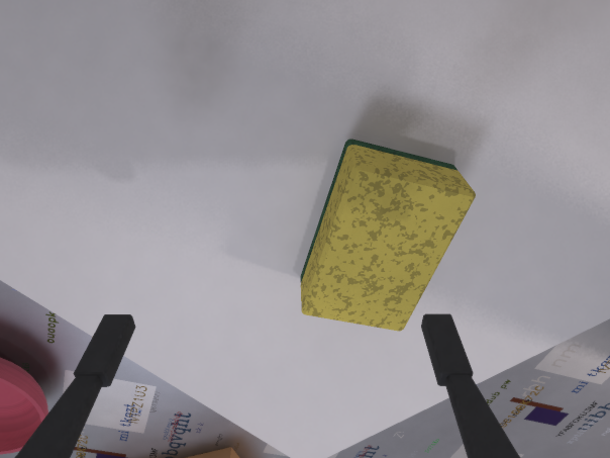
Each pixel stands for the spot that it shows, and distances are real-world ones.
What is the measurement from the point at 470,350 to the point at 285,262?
144mm

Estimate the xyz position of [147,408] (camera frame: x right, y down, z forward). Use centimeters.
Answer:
(-11.3, 12.9, 31.3)

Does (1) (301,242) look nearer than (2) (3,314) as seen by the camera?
Yes

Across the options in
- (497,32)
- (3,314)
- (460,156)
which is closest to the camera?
(497,32)

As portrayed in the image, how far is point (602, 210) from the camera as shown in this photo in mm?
232

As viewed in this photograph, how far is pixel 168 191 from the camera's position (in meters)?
0.218

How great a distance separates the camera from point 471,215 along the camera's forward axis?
0.759 feet

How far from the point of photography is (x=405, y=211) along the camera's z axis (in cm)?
19.2

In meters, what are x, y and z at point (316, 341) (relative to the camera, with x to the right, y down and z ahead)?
(0.007, 0.072, 0.279)

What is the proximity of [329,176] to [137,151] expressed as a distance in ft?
0.303

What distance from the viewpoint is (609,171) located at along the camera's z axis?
0.720ft

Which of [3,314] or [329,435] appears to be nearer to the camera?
[3,314]

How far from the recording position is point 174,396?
30.7 centimetres

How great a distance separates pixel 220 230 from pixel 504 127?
0.150m

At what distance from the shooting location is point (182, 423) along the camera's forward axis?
324mm

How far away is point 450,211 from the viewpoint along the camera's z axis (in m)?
0.193

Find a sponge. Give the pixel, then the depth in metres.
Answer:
(381, 235), 0.199 metres
